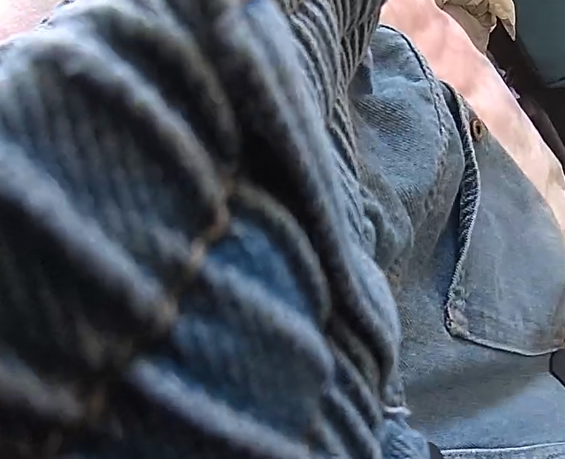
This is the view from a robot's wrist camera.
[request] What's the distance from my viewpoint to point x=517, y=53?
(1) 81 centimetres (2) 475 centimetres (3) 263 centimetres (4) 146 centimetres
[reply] (4) 146 centimetres
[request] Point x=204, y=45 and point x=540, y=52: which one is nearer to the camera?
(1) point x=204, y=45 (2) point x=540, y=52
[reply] (1) point x=204, y=45
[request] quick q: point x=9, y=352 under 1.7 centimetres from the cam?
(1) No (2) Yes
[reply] (1) No
